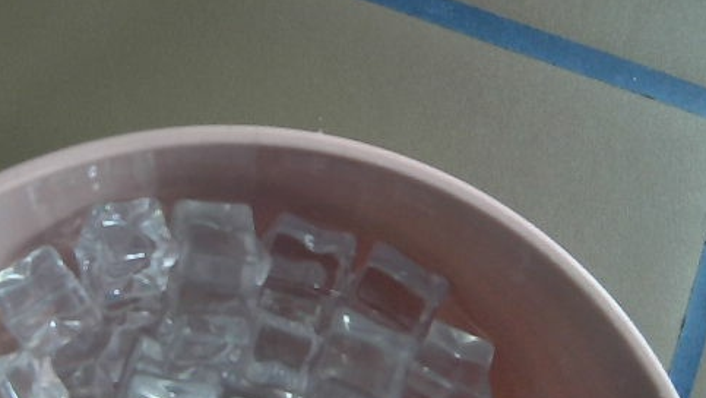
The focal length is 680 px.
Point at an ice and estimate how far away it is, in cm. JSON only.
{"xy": [46, 306], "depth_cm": 16.8}
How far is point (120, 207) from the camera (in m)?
0.164
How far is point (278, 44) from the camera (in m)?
0.224
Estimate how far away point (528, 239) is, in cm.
13.2
